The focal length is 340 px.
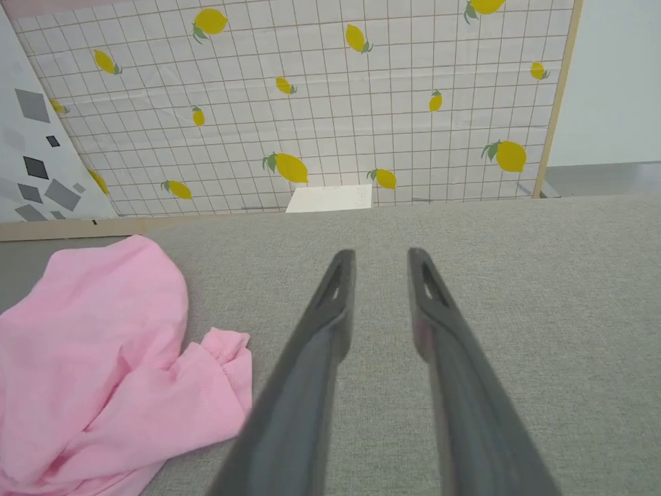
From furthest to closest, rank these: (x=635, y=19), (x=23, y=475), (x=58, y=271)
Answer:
(x=635, y=19), (x=58, y=271), (x=23, y=475)

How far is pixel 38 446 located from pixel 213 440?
92mm

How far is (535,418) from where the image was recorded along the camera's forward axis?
7.64 inches

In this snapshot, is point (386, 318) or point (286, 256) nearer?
point (386, 318)

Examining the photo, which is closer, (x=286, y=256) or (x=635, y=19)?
(x=286, y=256)

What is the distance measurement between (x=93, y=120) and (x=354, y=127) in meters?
0.677

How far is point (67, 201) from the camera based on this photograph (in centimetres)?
108.8

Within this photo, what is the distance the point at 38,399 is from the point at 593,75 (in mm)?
1226

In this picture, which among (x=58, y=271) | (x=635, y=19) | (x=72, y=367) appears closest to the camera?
(x=72, y=367)

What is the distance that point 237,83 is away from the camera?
80.3cm

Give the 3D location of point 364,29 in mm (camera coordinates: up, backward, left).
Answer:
(472, -699, -72)

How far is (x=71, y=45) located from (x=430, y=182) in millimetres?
922

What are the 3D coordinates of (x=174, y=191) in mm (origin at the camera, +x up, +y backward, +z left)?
(168, -1022, 453)

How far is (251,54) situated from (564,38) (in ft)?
2.277

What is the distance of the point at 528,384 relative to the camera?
0.210m

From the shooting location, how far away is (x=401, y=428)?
207 millimetres

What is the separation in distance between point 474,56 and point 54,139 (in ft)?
3.604

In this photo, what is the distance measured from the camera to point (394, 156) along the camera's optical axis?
34.12 inches

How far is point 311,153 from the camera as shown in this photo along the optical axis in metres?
0.892

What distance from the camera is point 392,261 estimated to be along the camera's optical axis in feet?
1.080

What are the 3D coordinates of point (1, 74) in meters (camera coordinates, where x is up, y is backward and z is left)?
(0.424, -0.843, 0.805)

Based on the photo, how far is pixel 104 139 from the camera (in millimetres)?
935

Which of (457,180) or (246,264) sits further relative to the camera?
(457,180)
